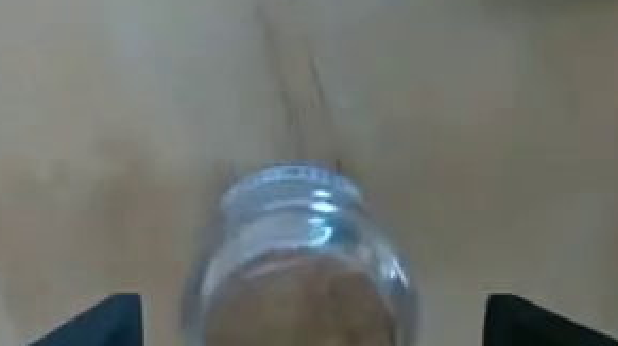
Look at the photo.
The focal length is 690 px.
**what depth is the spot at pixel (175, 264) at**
6.4 in

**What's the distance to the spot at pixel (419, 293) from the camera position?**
6.5 in

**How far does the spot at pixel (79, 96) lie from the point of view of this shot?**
6.2 in

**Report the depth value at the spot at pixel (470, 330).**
6.6 in

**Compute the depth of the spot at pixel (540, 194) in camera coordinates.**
6.4 in

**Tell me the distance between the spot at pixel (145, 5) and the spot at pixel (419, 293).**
3.6 in

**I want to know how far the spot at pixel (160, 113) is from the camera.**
6.2 in

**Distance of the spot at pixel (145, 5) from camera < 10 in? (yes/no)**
yes

